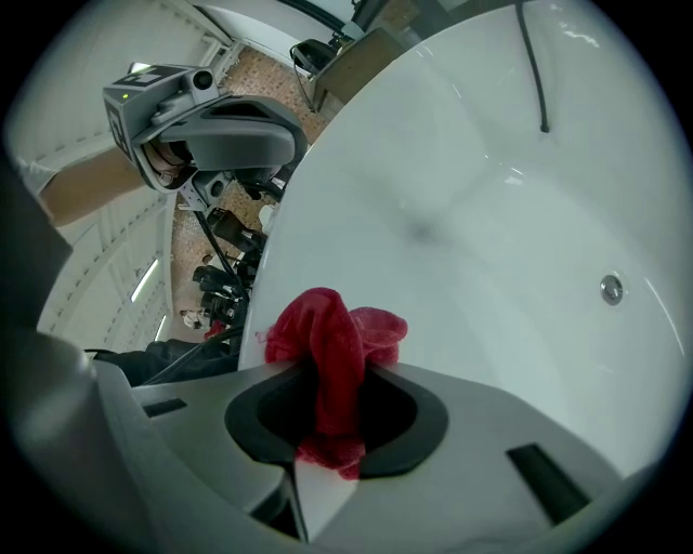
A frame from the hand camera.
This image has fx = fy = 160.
How far off is pixel 387,166 from whoever took this picture, in cm?
47.9 centimetres.

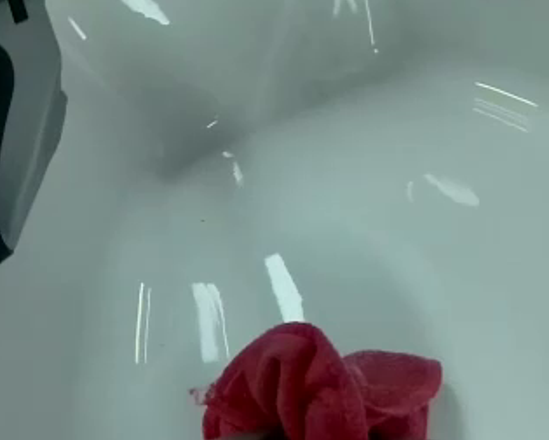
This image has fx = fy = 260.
How far off is pixel 316,60 from whoever took this picture, in cm?
40.7 centimetres.

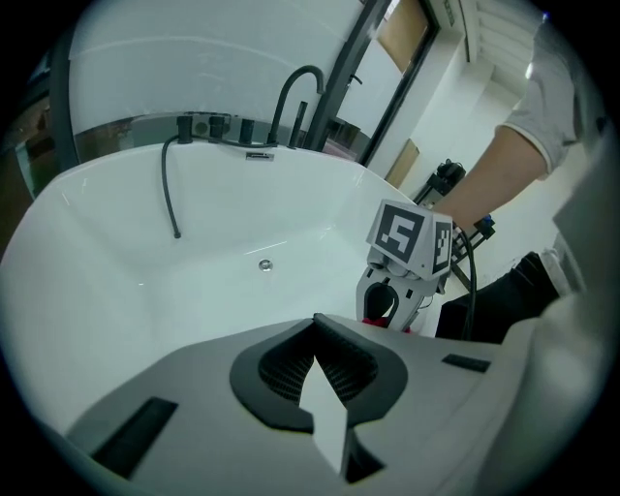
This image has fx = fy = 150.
How far off is pixel 251,237 from whoever took this picture, in cm?
64.6 centimetres.

